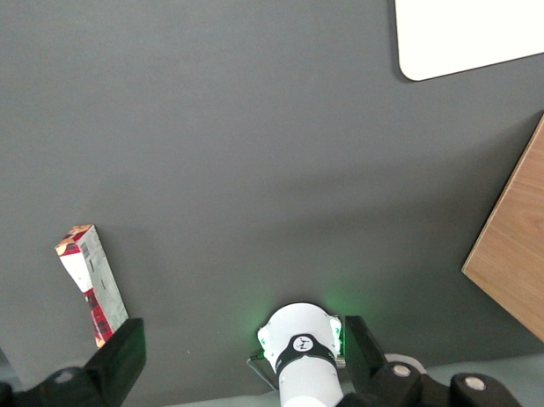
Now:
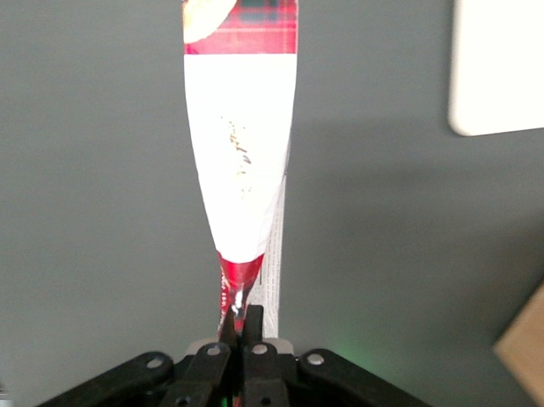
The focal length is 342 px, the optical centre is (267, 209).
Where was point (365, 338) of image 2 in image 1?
[352, 278]
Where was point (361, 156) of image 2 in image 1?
[329, 108]
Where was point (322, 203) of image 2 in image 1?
[300, 155]
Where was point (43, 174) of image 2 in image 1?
[42, 155]
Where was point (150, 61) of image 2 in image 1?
[132, 38]
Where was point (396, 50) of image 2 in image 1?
[349, 10]
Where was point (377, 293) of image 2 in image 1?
[357, 233]
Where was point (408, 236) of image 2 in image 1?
[378, 177]
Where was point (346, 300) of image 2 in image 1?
[331, 243]
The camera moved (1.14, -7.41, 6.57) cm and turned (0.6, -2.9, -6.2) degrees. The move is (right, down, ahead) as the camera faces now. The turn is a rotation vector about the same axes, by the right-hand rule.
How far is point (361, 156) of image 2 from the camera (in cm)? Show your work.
Match in image 1: (329, 108)
Lens distortion: small
With the camera's turn undone = (329, 108) rotated by (-0.6, 2.9, 6.2) degrees = (357, 119)
Shift in y = 119 − 156 = -37 px
Pixels from centre = 119 − 209 = -90 px
Depth = (focal length × move down − pixels from centre × move ahead) / shift = (342 × (-7.41) − (-90) × 6.57) / (-37) = (-2534.22 − (-591.3)) / (-37) = -1942.92 / (-37) = 52.5 cm
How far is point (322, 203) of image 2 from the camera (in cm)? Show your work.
Match in image 1: (300, 155)
Lens distortion: small
With the camera's turn undone = (300, 155) rotated by (-0.6, 2.9, 6.2) degrees = (323, 163)
Shift in y = 163 − 203 = -40 px
Pixels from centre = 163 − 209 = -46 px
Depth = (focal length × move down − pixels from centre × move ahead) / shift = (342 × (-7.41) − (-46) × 6.57) / (-40) = (-2534.22 − (-302.22)) / (-40) = -2232 / (-40) = 55.8 cm
